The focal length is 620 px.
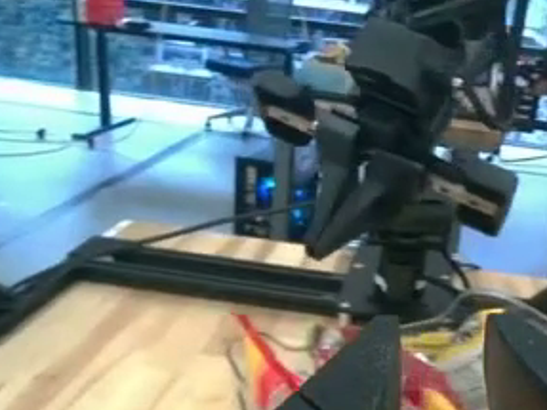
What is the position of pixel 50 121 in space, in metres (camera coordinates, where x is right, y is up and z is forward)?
(-1.561, 0.594, 4.859)

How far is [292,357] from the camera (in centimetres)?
59.8

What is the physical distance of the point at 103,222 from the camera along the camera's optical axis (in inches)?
126.31

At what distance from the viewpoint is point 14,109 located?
5.04m

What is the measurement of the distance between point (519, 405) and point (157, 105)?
5124mm

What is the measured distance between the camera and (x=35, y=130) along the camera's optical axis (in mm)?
4639

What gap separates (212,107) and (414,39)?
468.8 cm

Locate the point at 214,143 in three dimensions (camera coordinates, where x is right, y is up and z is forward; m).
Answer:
(-0.400, 0.437, 4.676)

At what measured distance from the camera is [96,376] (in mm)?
569

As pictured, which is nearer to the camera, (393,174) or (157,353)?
(393,174)

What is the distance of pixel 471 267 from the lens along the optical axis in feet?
2.65

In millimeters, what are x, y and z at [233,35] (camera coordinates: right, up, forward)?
(-249, 1164, 4447)

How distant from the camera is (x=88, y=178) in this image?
3848 mm

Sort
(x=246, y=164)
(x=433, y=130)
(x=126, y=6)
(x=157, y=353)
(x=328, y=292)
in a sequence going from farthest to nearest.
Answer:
(x=126, y=6) → (x=246, y=164) → (x=328, y=292) → (x=157, y=353) → (x=433, y=130)

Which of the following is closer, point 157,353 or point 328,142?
point 328,142

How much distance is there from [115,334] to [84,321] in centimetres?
4.3

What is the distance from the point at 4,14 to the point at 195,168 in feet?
7.07

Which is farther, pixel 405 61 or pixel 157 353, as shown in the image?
pixel 157 353

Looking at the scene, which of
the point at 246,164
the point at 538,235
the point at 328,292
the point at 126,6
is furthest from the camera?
the point at 126,6

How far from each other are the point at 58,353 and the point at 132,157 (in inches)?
147.86

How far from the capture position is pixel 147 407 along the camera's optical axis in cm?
52.8

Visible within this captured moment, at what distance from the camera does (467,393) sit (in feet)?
1.28

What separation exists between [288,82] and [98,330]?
357 millimetres
